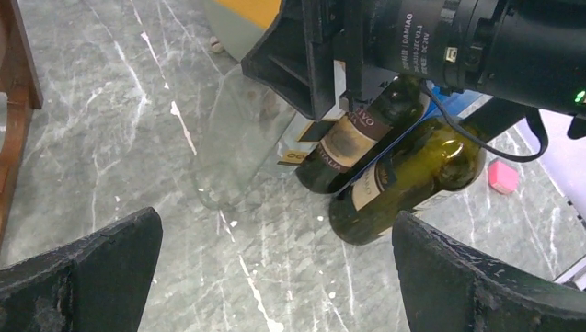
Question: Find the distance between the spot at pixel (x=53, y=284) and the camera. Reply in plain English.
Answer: Estimated at 3.2 in.

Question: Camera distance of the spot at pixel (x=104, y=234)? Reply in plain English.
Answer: It's 4.4 in away.

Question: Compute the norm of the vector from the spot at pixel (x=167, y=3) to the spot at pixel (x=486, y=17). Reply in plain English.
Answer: I get 20.2 in.

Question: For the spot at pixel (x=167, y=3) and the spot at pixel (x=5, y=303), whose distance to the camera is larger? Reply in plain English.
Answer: The spot at pixel (x=167, y=3) is further.

